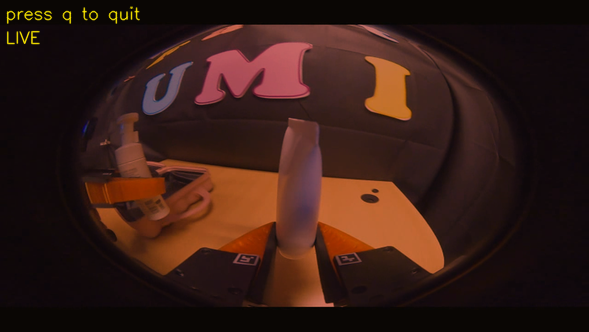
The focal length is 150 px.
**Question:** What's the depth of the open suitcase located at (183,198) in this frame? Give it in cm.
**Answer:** 25.4

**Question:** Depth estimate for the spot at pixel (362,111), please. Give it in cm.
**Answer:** 35.2

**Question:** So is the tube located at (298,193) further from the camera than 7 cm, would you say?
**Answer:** Yes

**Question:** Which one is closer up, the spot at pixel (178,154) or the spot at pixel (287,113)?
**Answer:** spot at pixel (287,113)

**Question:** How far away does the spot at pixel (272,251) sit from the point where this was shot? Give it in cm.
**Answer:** 8.5

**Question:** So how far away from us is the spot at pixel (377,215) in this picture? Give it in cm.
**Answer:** 30.7

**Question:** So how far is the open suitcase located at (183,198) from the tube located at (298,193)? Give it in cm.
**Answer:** 30.6

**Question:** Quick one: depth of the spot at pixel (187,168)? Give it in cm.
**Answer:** 38.7

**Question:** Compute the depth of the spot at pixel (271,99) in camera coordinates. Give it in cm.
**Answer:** 35.8

